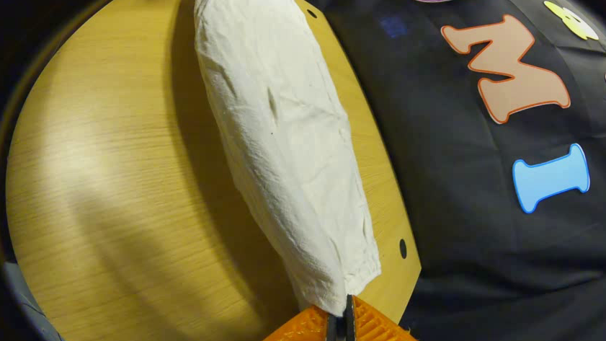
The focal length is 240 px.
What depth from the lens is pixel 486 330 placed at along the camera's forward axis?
0.403 metres

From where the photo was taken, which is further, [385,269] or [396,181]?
[396,181]

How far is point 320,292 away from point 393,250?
453mm

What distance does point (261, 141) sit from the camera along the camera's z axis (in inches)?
4.68

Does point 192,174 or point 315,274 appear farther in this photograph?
point 192,174

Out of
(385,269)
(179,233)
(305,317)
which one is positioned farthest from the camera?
(385,269)

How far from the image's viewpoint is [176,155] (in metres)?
0.160

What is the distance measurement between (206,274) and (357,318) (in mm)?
114

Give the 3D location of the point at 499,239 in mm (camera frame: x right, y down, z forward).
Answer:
(575, 212, 466)

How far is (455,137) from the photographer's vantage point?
0.555 metres

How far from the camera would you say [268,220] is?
12.0 cm

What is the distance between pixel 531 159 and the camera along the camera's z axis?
0.400m

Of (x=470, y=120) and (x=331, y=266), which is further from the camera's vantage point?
(x=470, y=120)

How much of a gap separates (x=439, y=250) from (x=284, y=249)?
69.8cm

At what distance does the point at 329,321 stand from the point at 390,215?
0.494 metres

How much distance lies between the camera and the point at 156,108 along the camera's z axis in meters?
0.151

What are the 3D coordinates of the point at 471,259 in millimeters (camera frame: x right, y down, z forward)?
(521, 301, 526)

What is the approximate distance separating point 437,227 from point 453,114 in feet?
1.320

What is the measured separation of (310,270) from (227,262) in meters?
0.084

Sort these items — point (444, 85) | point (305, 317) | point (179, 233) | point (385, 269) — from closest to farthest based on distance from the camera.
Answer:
point (305, 317) → point (179, 233) → point (385, 269) → point (444, 85)

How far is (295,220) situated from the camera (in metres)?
0.117

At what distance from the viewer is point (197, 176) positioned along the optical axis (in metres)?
0.170

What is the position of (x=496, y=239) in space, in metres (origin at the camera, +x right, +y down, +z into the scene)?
(0.567, 0.213, 0.471)
